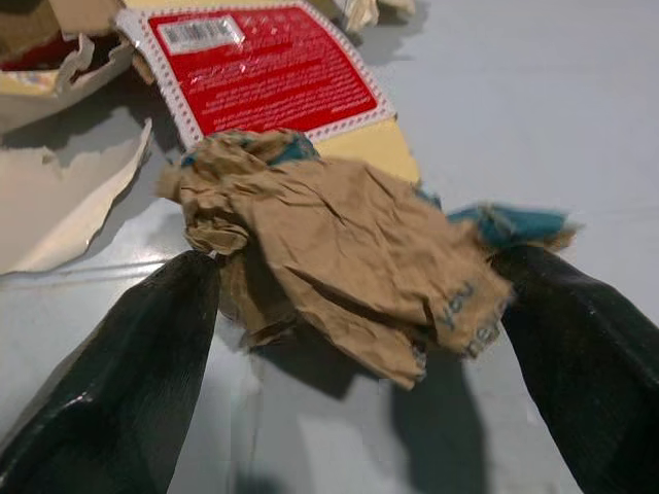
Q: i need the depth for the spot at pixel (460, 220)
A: around 102 mm
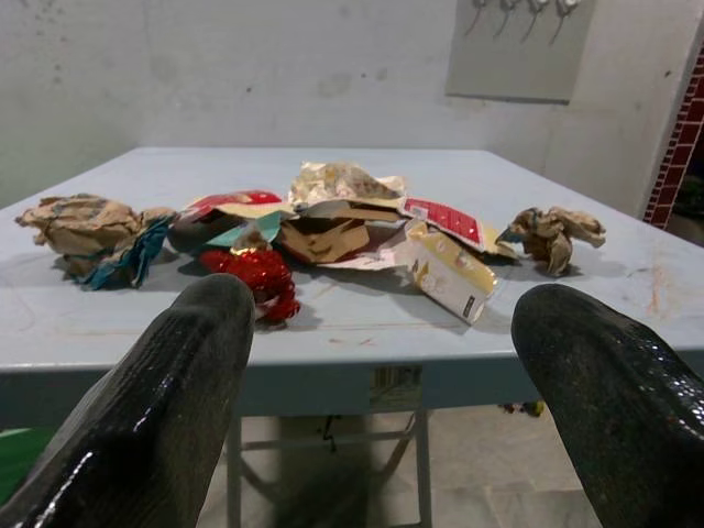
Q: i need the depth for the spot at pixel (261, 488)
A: around 1054 mm
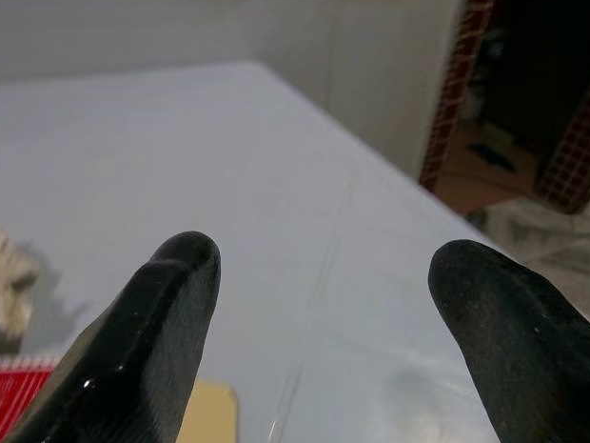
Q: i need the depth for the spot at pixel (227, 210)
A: around 339 mm
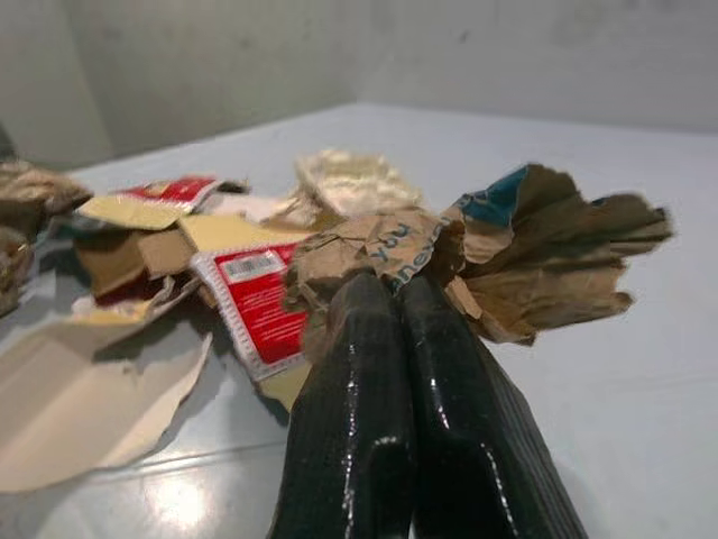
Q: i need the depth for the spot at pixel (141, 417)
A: around 210 mm
